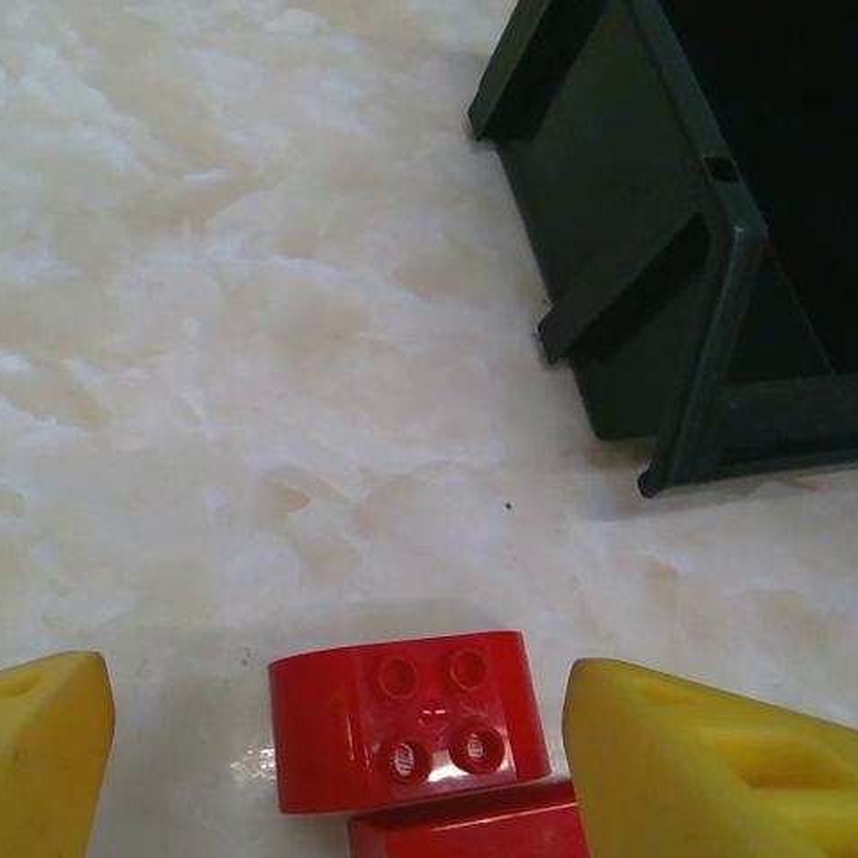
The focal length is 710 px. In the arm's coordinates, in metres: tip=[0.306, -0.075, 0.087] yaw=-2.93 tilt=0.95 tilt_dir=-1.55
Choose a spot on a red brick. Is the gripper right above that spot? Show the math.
Red brick: pixel (408, 715)
Where the gripper would land: (256, 730)
Gap right in the picture ≈ 0.028 m
Gap up in the picture ≈ 0.002 m
Picture right, in the arm's axes = (cos(yaw), sin(yaw)) = (cos(-2.93), sin(-2.93)) = (-0.978, -0.210)
Picture up, in the arm's axes = (-sin(yaw), cos(yaw)) = (0.210, -0.978)
Move = gap right * picture right + gap up * picture up = 0.028 * (-0.978, -0.210) + 0.002 * (0.210, -0.978) = (-0.027, -0.008) m
Target = tip + move = (0.306, -0.075) + (-0.027, -0.008) = (0.279, -0.083) m
Distance to move = sqrt((-0.027)^2 + (-0.008)^2) = 0.028 m
Lined up (within 0.02 m)? 0.028 >= 0.02, so no
